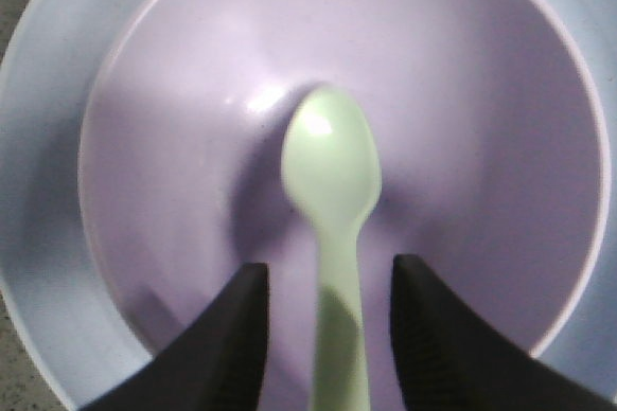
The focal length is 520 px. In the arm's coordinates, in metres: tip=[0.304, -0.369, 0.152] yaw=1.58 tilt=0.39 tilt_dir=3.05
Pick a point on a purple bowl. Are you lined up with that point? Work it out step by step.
Purple bowl: at (464, 73)
Spot straight below the gripper: (325, 281)
Error right in the picture ≈ 0.047 m
Error up in the picture ≈ 0.061 m
Picture right, in the arm's axes = (cos(yaw), sin(yaw)) = (cos(1.58), sin(1.58)) = (-0.009, 1.000)
Picture up, in the arm's axes = (-sin(yaw), cos(yaw)) = (-1.000, -0.009)
Move = error right * picture right + error up * picture up = 0.047 * (-0.009, 1.000) + 0.061 * (-1.000, -0.009) = (-0.061, 0.046) m
New position = tip + move = (0.304, -0.369) + (-0.061, 0.046) = (0.243, -0.323) m
Length of the move = sqrt((-0.061)^2 + 0.046^2) = 0.076 m
Lined up (within 0.02 m)? 0.076 >= 0.02, so no
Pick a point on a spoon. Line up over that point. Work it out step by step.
Spoon: at (331, 171)
Spot straight below the gripper: (325, 281)
Error right in the picture ≈ 0.003 m
Error up in the picture ≈ 0.028 m
Picture right, in the arm's axes = (cos(yaw), sin(yaw)) = (cos(1.58), sin(1.58)) = (-0.009, 1.000)
Picture up, in the arm's axes = (-sin(yaw), cos(yaw)) = (-1.000, -0.009)
Move = error right * picture right + error up * picture up = 0.003 * (-0.009, 1.000) + 0.028 * (-1.000, -0.009) = (-0.028, 0.003) m
New position = tip + move = (0.304, -0.369) + (-0.028, 0.003) = (0.276, -0.366) m
Length of the move = sqrt((-0.028)^2 + 0.003^2) = 0.028 m
Lined up to begin with (within 0.02 m)? 0.028 >= 0.02, so no
